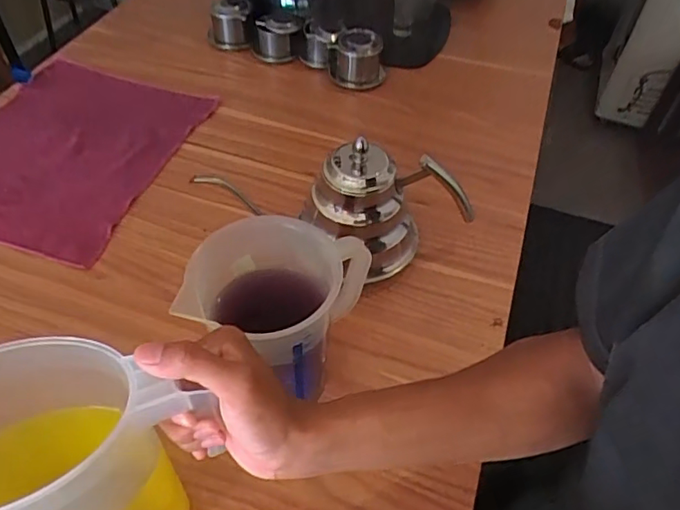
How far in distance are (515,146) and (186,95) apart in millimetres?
508

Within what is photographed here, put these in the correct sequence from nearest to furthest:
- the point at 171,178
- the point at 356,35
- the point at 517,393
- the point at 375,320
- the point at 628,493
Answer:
the point at 628,493 → the point at 517,393 → the point at 375,320 → the point at 171,178 → the point at 356,35

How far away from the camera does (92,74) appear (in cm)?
89.4

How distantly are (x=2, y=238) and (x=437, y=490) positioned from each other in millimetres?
567

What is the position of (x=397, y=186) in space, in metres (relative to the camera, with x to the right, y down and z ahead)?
(0.062, -0.074, 0.588)

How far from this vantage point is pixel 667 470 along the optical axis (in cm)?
27.2

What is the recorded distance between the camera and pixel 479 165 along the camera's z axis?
30.03 inches

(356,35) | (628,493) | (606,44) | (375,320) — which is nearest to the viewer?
(628,493)

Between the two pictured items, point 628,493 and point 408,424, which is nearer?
point 628,493

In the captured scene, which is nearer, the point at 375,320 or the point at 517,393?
the point at 517,393

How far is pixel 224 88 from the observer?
34.68 inches

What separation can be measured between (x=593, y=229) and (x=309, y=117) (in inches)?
64.59

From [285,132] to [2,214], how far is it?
1.267ft

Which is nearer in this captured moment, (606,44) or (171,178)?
(171,178)

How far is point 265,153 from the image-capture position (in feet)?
2.55

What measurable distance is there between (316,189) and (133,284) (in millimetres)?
237

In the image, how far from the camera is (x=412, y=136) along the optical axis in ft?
2.61

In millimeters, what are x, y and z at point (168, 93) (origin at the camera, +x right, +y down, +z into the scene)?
(-269, -253, 860)

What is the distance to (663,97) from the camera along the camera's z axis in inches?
79.06

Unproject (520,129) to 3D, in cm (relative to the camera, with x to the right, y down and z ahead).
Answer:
(26.7, -18.5, 81.0)

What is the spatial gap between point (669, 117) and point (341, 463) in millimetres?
2216

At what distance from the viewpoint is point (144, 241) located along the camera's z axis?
0.66 meters

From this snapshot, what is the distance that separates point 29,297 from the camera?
0.61 meters
